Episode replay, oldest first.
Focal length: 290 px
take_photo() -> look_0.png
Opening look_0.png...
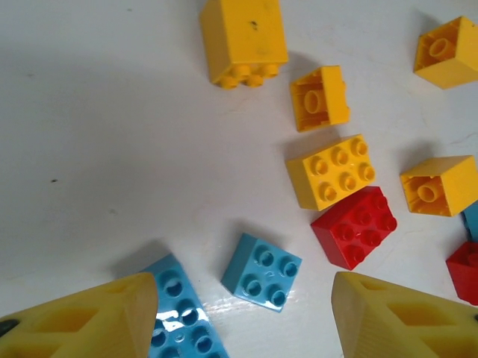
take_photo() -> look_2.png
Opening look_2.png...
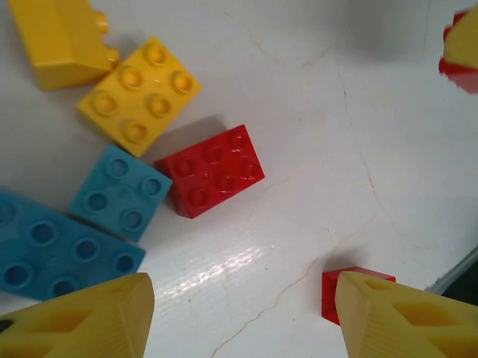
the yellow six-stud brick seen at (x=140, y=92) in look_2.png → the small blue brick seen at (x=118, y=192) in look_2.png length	4.5 centimetres
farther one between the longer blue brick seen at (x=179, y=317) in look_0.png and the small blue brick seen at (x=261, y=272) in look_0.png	The small blue brick
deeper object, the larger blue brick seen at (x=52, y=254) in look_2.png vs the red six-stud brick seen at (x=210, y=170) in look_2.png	The red six-stud brick
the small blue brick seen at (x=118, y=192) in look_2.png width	3.1 centimetres
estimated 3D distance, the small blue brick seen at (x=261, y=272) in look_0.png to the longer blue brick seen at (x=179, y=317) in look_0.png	4.6 centimetres
